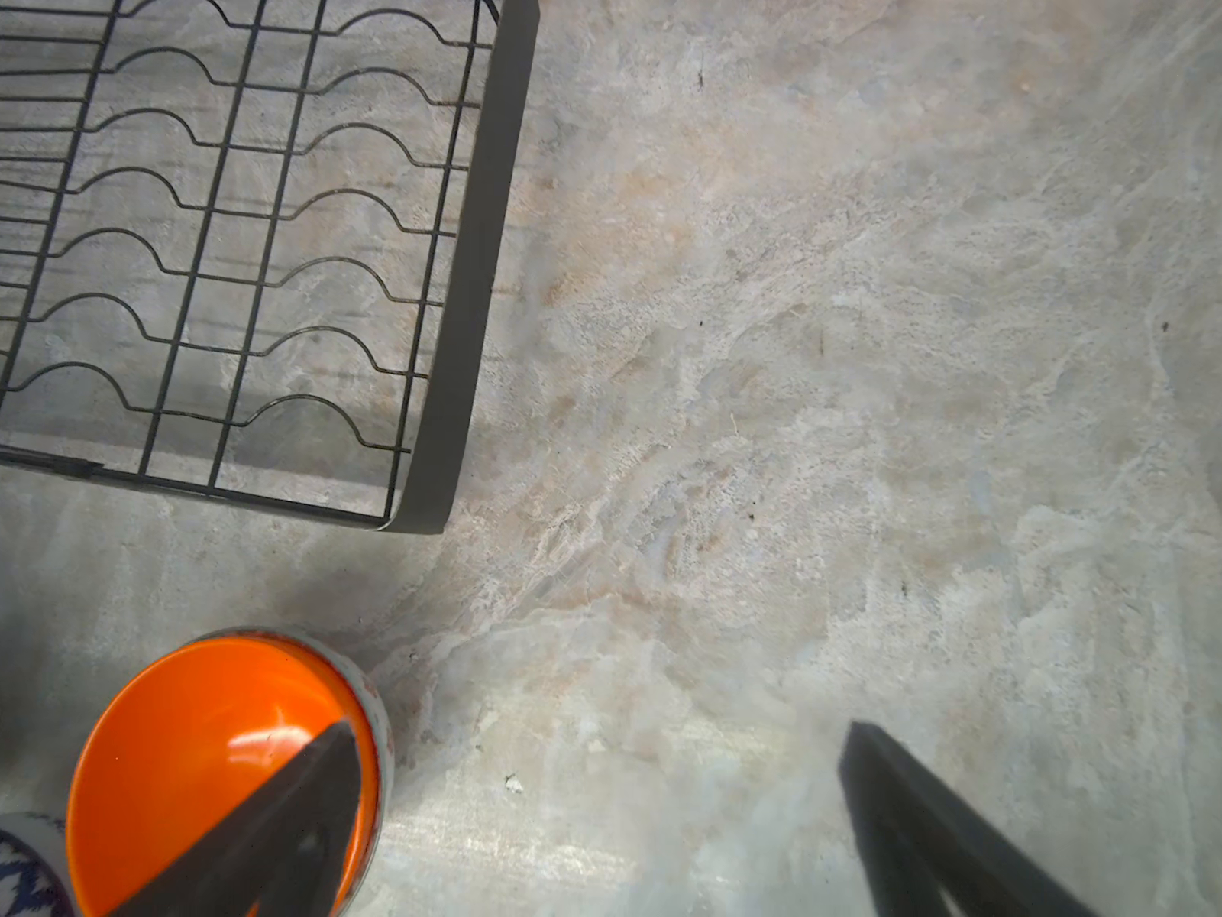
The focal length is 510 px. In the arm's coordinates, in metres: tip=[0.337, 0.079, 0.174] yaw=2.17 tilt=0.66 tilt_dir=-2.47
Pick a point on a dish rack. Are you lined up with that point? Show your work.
Dish rack: pixel (210, 186)
Where the gripper would land if it went straight down: (617, 634)
Error right in the picture: about -0.231 m
Error up in the picture: about 0.236 m
Picture right, in the arm's axes = (cos(yaw), sin(yaw)) = (cos(2.17), sin(2.17)) = (-0.564, 0.826)
Picture up, in the arm's axes = (-sin(yaw), cos(yaw)) = (-0.826, -0.564)
Move = error right * picture right + error up * picture up = -0.231 * (-0.564, 0.826) + 0.236 * (-0.826, -0.564) = (-0.065, -0.324) m
New position = tip + move = (0.337, 0.079) + (-0.065, -0.324) = (0.272, -0.245) m
Distance to move = sqrt((-0.065)^2 + (-0.324)^2) = 0.330 m
Lined up (within 0.02 m)? 0.330 >= 0.02, so no
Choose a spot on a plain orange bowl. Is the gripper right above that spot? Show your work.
Plain orange bowl: pixel (210, 720)
Where the gripper would land if it went straight down: (617, 634)
Error right in the picture: about -0.173 m
Error up in the picture: about -0.027 m
Picture right, in the arm's axes = (cos(yaw), sin(yaw)) = (cos(2.17), sin(2.17)) = (-0.564, 0.826)
Picture up, in the arm's axes = (-sin(yaw), cos(yaw)) = (-0.826, -0.564)
Move = error right * picture right + error up * picture up = -0.173 * (-0.564, 0.826) + (-0.027) * (-0.826, -0.564) = (0.120, -0.128) m
New position = tip + move = (0.337, 0.079) + (0.120, -0.128) = (0.457, -0.049) m
Distance to move = sqrt(0.120^2 + (-0.128)^2) = 0.175 m
Lined up (within 0.02 m)? 0.175 >= 0.02, so no
